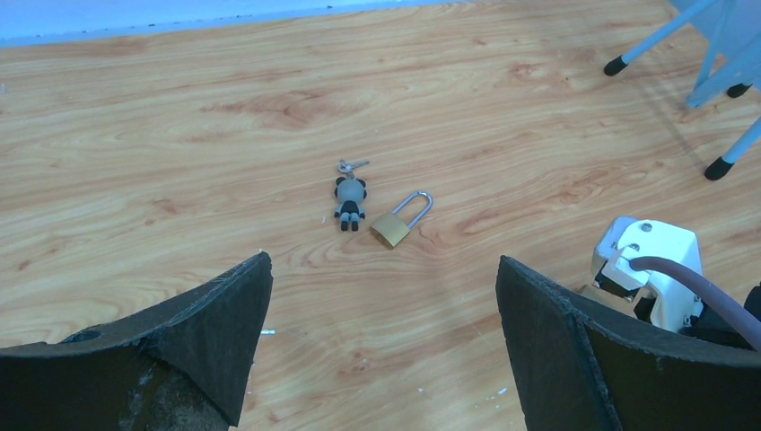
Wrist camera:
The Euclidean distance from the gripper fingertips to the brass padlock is 21.6 centimeters.
